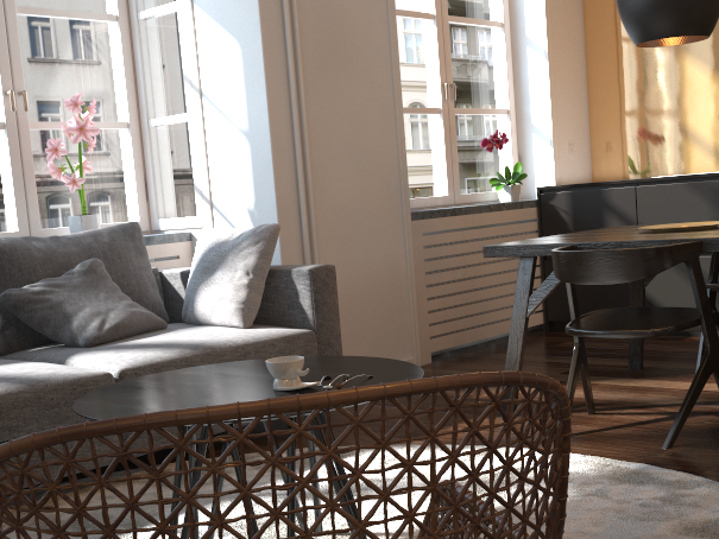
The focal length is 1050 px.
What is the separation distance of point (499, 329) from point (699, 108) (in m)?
1.82

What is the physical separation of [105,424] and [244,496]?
0.15 metres

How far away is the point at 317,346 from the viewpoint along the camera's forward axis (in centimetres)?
418

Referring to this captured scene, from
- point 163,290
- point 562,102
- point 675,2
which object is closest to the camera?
point 675,2

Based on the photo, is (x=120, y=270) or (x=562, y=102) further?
(x=562, y=102)

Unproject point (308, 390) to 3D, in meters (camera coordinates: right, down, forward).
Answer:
(-0.12, 0.28, 2.42)

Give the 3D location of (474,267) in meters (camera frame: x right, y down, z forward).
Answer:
(0.65, -0.01, 5.91)

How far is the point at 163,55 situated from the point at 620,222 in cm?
4780

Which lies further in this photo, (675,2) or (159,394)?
(675,2)

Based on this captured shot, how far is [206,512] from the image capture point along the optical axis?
100 cm

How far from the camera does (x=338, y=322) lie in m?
4.26

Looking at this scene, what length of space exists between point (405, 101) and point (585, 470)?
48.4 metres

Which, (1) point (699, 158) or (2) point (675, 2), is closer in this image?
(2) point (675, 2)

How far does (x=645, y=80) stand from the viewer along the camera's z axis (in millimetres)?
6593

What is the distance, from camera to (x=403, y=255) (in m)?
5.47

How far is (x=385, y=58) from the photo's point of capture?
5.38 m

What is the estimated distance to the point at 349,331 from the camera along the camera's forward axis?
203 inches

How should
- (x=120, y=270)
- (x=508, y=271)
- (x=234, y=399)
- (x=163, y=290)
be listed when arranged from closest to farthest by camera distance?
(x=234, y=399) < (x=120, y=270) < (x=163, y=290) < (x=508, y=271)

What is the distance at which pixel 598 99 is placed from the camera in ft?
22.4

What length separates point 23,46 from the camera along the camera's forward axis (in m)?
51.5

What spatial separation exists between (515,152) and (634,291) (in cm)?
200

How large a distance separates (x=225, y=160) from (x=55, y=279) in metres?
1.17

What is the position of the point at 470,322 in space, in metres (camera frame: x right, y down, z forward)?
(0.62, 0.30, 5.87)
